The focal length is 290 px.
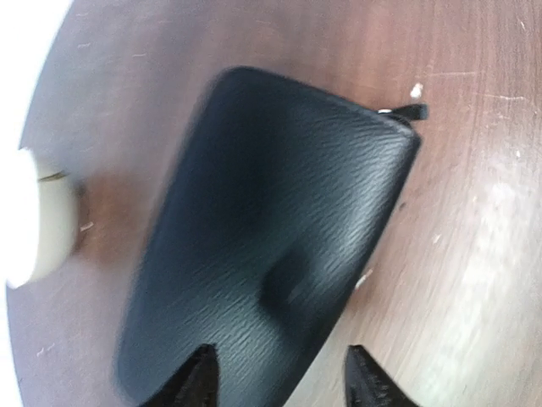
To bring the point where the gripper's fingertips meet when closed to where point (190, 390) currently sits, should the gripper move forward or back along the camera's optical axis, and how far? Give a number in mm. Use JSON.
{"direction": "back", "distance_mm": 30}

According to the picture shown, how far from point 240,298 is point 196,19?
0.204 m

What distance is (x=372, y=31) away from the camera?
138mm

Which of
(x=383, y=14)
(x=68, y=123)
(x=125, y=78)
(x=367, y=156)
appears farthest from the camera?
(x=68, y=123)

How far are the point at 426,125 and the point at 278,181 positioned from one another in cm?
8.3

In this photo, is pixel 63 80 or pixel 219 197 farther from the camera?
pixel 63 80

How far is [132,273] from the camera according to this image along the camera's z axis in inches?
7.63

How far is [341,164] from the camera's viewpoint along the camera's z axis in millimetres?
109

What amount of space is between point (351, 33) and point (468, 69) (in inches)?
2.77

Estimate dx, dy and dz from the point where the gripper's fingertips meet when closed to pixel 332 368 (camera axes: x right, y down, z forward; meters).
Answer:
(0.029, 0.033, 0.047)

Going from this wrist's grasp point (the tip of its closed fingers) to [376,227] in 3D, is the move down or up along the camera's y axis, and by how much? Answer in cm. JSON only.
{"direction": "up", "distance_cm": 4.7}

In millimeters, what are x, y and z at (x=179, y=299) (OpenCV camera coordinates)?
(-47, 42, 127)

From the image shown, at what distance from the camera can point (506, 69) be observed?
0.361 ft

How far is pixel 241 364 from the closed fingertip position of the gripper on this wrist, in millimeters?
35

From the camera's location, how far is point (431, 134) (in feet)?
0.416

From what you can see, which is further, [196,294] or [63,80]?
[63,80]

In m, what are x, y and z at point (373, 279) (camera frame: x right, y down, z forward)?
(0.048, 0.034, 0.135)

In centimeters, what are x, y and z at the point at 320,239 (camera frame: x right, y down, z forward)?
(1.7, 1.1, 11.1)

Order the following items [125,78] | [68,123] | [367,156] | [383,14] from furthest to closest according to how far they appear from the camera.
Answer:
[68,123] → [125,78] → [383,14] → [367,156]

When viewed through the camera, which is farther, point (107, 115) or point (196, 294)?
point (107, 115)

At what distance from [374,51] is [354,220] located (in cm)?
10.2

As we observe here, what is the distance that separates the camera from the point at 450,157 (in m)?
0.123

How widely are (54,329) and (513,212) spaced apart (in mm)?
432

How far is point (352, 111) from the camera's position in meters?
0.109

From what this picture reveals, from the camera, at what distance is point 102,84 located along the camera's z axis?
0.728ft

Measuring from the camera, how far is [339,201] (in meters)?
0.109

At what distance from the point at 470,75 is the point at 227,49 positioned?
153 mm
